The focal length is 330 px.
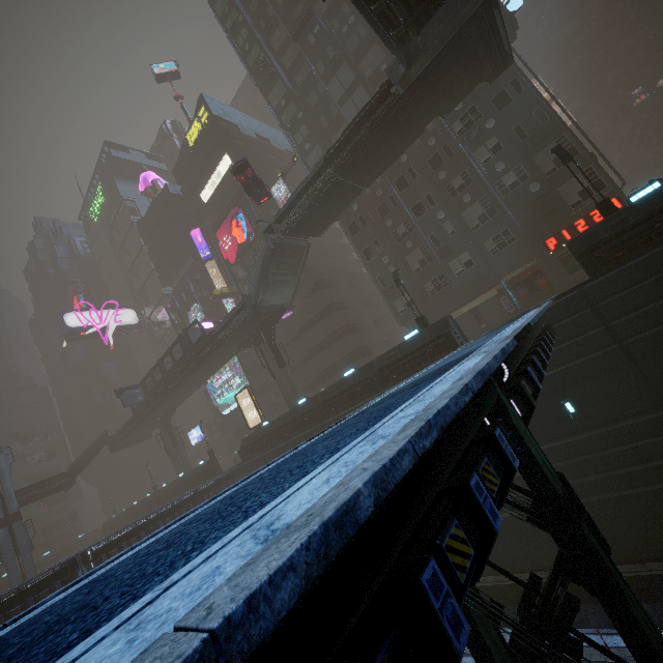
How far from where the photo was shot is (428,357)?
2003 cm

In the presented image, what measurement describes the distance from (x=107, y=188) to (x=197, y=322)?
202 feet

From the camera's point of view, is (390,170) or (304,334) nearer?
(390,170)

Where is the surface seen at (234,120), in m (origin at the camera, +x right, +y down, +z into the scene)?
(-13.66, -29.73, 46.75)

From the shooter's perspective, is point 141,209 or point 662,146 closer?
point 662,146

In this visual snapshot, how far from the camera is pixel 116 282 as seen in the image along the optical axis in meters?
76.8

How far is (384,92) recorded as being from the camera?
1938cm

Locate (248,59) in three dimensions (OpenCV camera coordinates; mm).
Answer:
(-9520, -31044, 37844)

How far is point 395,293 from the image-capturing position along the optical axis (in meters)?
30.7

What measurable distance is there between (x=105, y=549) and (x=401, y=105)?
35.7 metres

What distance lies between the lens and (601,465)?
50.2 feet

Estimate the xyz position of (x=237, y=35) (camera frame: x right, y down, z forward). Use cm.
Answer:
(-1077, -3399, 3809)

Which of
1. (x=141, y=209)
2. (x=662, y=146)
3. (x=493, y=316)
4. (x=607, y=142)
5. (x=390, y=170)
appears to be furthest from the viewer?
(x=141, y=209)

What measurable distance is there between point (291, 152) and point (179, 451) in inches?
1969

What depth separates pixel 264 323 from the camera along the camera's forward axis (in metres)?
32.6

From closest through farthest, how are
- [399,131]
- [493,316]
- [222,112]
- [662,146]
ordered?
[399,131] < [493,316] < [222,112] < [662,146]

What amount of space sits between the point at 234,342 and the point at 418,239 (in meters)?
20.8

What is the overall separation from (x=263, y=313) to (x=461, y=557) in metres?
29.3

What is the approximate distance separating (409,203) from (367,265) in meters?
6.67

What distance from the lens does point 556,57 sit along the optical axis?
58312 millimetres

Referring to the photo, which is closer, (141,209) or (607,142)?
(607,142)

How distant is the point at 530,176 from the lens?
23594 mm

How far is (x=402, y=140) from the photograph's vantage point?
2288 cm
